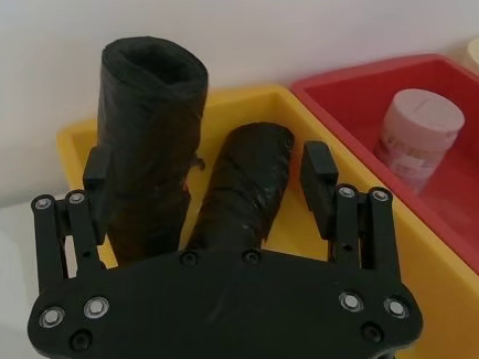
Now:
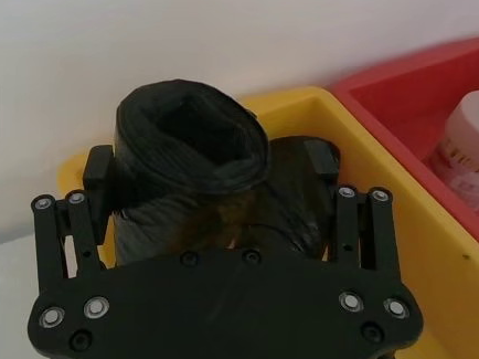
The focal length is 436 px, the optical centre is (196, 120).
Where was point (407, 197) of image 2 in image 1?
[344, 165]
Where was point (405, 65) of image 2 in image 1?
[354, 72]
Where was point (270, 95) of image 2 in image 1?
[236, 89]
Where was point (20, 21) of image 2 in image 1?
[35, 3]
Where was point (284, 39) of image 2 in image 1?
[245, 38]
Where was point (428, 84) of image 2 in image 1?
[377, 91]
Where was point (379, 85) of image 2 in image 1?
[330, 87]
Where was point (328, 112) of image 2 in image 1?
[284, 103]
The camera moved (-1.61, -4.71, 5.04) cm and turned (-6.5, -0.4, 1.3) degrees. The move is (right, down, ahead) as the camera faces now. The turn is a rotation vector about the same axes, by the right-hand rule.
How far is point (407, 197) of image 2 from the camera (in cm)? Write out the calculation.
In image 1: (344, 165)
Lens distortion: small
Corrected for the turn = (344, 165) rotated by (6.5, 0.4, -1.3) degrees = (347, 112)
Disparity in y = 112 - 197 = -85 px
Pixels from centre = 112 - 120 = -8 px
Depth = (focal length * move down - pixels from centre * move ahead) / disparity = (436 * (-4.71) - (-8) * 5.04) / (-85) = (-2053.56 - (-40.32)) / (-85) = -2013.24 / (-85) = 23.7 cm
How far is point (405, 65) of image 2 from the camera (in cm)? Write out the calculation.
In image 1: (354, 72)
Lens distortion: small
Corrected for the turn = (354, 72) rotated by (6.5, 0.4, -1.3) degrees = (359, 17)
Disparity in y = 17 - 65 = -48 px
Pixels from centre = 17 - 120 = -103 px
Depth = (focal length * move down - pixels from centre * move ahead) / disparity = (436 * (-4.71) - (-103) * 5.04) / (-48) = (-2053.56 - (-519.12)) / (-48) = -1534.44 / (-48) = 32.0 cm
